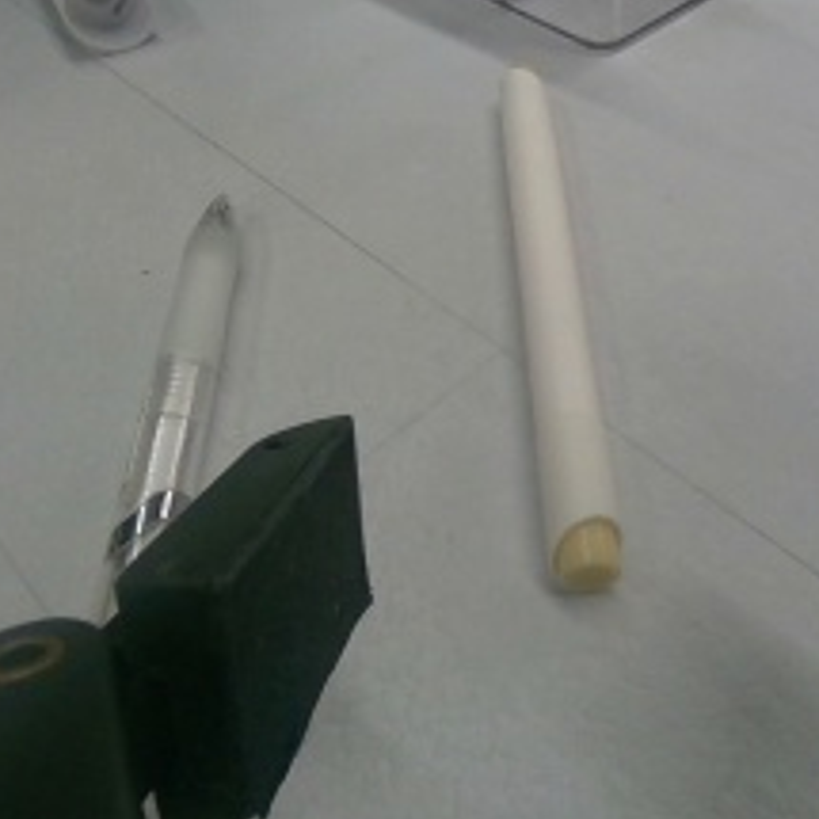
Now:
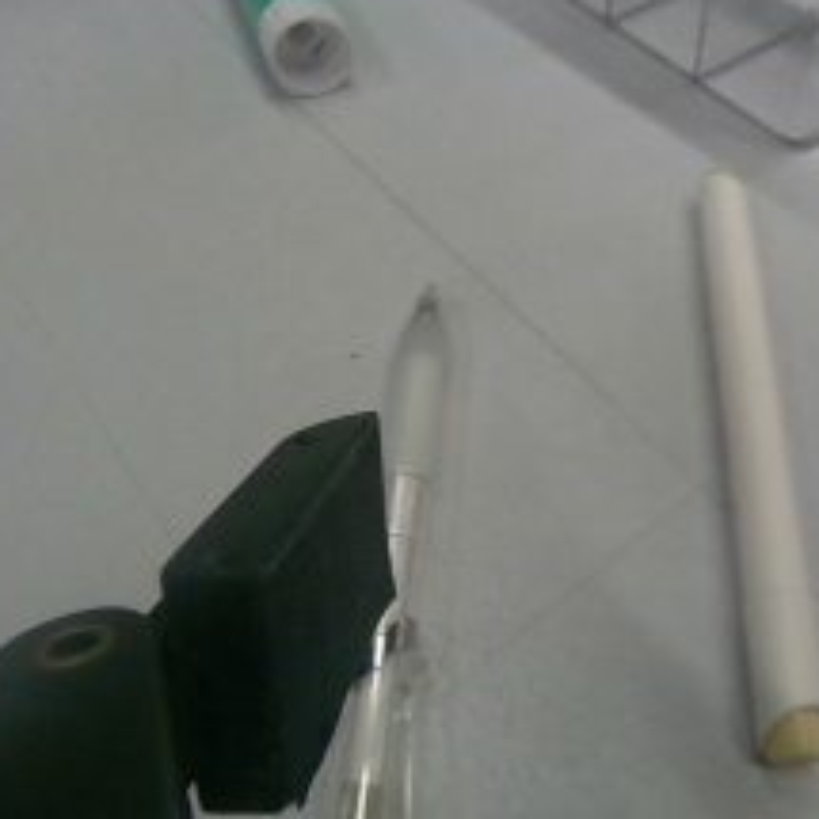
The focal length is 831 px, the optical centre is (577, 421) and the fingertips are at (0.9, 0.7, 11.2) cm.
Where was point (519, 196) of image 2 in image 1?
[323, 117]
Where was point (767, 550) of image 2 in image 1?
[558, 389]
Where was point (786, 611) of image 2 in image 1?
[574, 439]
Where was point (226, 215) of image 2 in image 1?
[19, 163]
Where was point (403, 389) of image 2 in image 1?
[187, 286]
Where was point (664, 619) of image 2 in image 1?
[461, 472]
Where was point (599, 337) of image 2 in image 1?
[399, 229]
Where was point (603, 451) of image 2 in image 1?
[400, 328]
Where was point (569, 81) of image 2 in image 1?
[378, 17]
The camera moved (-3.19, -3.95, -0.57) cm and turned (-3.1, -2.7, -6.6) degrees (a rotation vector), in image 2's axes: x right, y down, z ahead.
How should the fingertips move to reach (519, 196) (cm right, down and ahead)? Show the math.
In image 1: (323, 117)
Lens distortion: small
Without the rotation = (323, 117) rotated by (3.1, 2.7, 6.6) degrees = (399, 44)
Parallax in y = 44 - 196 = -152 px
Pixels from centre = 44 - 421 = -377 px
Depth = (focal length * move down - pixels from centre * move ahead) / parallax = (831 * (-3.95) - (-377) * (-0.57)) / (-152) = (-3282.45 - 214.89) / (-152) = -3497.34 / (-152) = 23.0 cm
Right of the camera = (x - centre x) * depth / focal length = (519 - 577) * 23.0 / 831 = -1.6 cm
Down from the camera = (y - centre y) * depth / focal length = (196 - 421) * 23.0 / 831 = -6.2 cm
Offset = (right, down, depth) - fingertips = (-1.6, -6.2, 23.0) - (0.9, 0.7, 11.2) = (-2.5, -6.9, 11.8) cm
Would closing now pinch that exact spot? no
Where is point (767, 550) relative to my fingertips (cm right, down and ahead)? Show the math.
In image 1: (558, 389)
Lens distortion: small
Without the rotation = (558, 389) rotated by (3.1, 2.7, 6.6) degrees = (604, 344)
Parallax in y = 344 - 550 = -206 px
Pixels from centre = 344 - 421 = -77 px
Depth = (focal length * move down - pixels from centre * move ahead) / parallax = (831 * (-3.95) - (-77) * (-0.57)) / (-206) = (-3282.45 - 43.89) / (-206) = -3326.34 / (-206) = 16.1 cm
Right of the camera = (x - centre x) * depth / focal length = (767 - 577) * 16.1 / 831 = 3.7 cm
Down from the camera = (y - centre y) * depth / focal length = (550 - 421) * 16.1 / 831 = 2.5 cm
Offset = (right, down, depth) - fingertips = (3.7, 2.5, 16.1) - (0.9, 0.7, 11.2) = (2.8, 1.8, 4.9) cm
Would closing now pinch that exact spot? no
